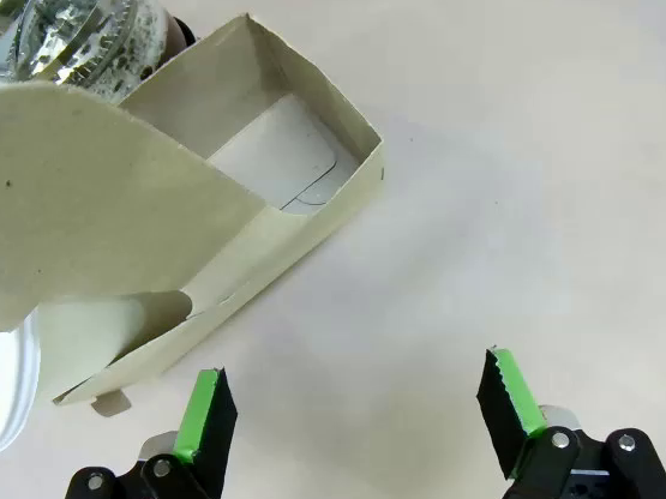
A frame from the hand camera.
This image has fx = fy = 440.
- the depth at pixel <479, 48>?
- about 0.245 meters
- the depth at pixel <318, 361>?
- about 0.240 meters
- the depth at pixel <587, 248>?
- about 0.225 meters
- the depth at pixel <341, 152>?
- about 0.250 meters
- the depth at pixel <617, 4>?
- about 0.234 meters
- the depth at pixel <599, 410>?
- about 0.214 meters
